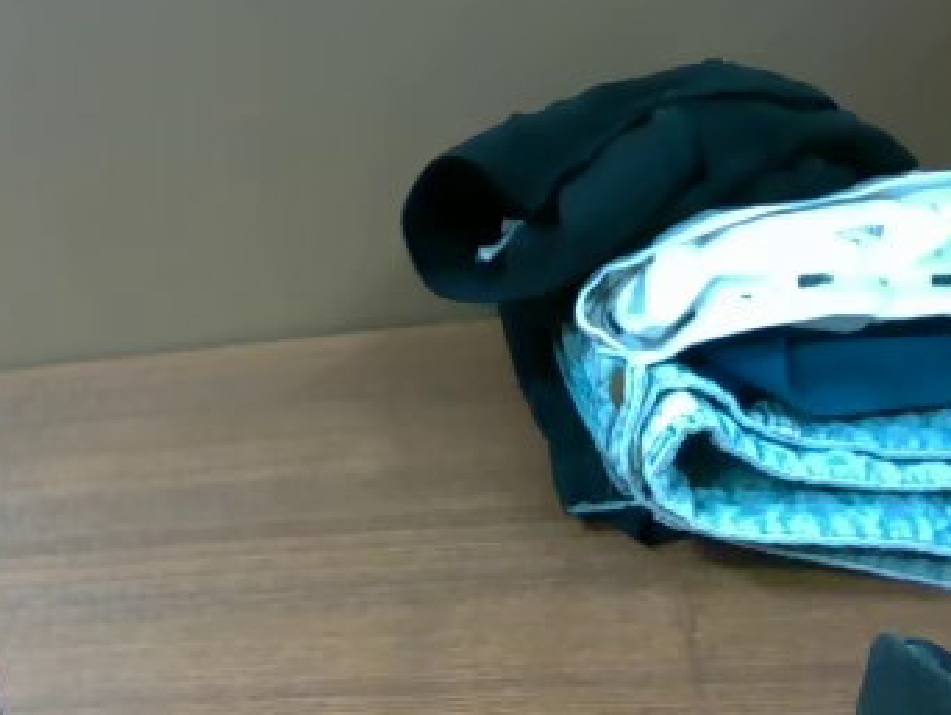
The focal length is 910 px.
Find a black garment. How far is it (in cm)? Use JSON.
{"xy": [930, 363], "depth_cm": 34.8}
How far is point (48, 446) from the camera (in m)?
0.547
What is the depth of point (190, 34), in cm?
54.5
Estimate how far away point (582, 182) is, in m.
0.413
